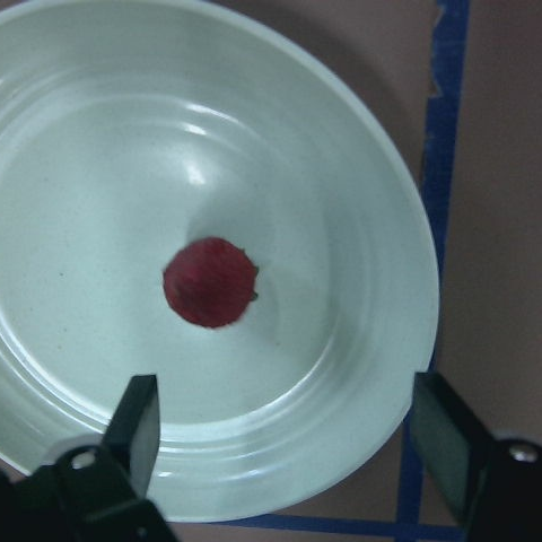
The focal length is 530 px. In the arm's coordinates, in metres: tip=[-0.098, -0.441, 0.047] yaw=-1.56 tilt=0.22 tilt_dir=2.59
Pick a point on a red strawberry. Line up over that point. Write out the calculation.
Red strawberry: pixel (209, 279)
Spot straight below the gripper: (293, 330)
Offset right in the picture ~ -0.029 m
Offset up in the picture ~ 0.025 m
Picture right, in the arm's axes = (cos(yaw), sin(yaw)) = (cos(-1.56), sin(-1.56)) = (0.011, -1.000)
Picture up, in the arm's axes = (-sin(yaw), cos(yaw)) = (1.000, 0.011)
Move = offset right * picture right + offset up * picture up = -0.029 * (0.011, -1.000) + 0.025 * (1.000, 0.011) = (0.025, 0.029) m
Goal = tip + move = (-0.098, -0.441) + (0.025, 0.029) = (-0.073, -0.412) m
Length of the move = sqrt(0.025**2 + 0.029**2) = 0.038 m
Lined up already (within 0.02 m)? 0.038 >= 0.02, so no
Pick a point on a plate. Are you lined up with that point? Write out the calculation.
Plate: pixel (78, 140)
Spot straight below the gripper: (293, 330)
Offset right in the picture ~ -0.073 m
Offset up in the picture ~ 0.070 m
Picture right, in the arm's axes = (cos(yaw), sin(yaw)) = (cos(-1.56), sin(-1.56)) = (0.011, -1.000)
Picture up, in the arm's axes = (-sin(yaw), cos(yaw)) = (1.000, 0.011)
Move = offset right * picture right + offset up * picture up = -0.073 * (0.011, -1.000) + 0.070 * (1.000, 0.011) = (0.069, 0.074) m
Goal = tip + move = (-0.098, -0.441) + (0.069, 0.074) = (-0.029, -0.367) m
Length of the move = sqrt(0.069**2 + 0.074**2) = 0.101 m
Lined up (within 0.02 m)? 0.101 >= 0.02, so no
